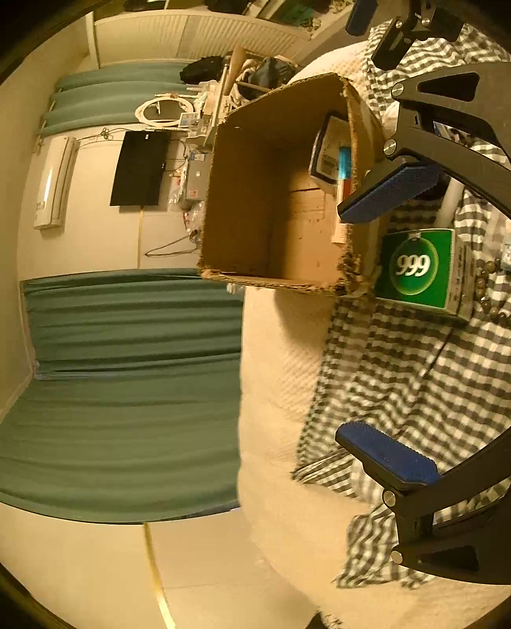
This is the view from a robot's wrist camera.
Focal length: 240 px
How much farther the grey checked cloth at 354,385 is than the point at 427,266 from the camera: 15 centimeters.
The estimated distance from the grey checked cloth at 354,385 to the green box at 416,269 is 20 centimeters.
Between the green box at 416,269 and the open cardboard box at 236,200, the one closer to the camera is the green box.
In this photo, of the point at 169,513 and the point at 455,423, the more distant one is the point at 169,513.
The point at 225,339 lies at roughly 237 centimeters from the camera.
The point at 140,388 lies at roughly 176 centimeters from the camera.
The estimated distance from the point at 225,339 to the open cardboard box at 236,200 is 210 centimeters.
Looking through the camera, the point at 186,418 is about 146 centimeters away.
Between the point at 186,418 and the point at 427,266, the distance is 160 centimeters.
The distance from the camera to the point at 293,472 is 44 centimeters.
